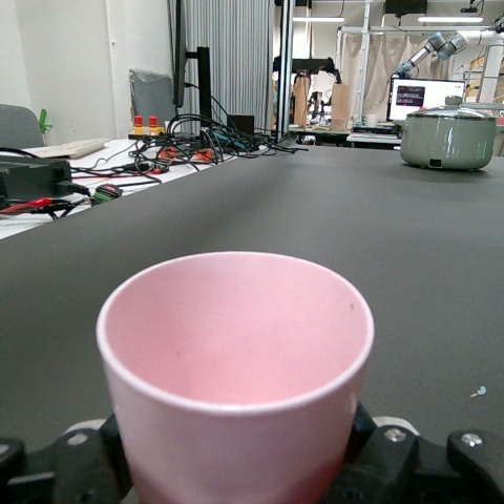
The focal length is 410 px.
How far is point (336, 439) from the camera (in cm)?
9.6
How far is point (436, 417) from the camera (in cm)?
18.7
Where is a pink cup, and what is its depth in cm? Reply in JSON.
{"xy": [234, 352], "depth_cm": 14.7}
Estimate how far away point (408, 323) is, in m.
0.27
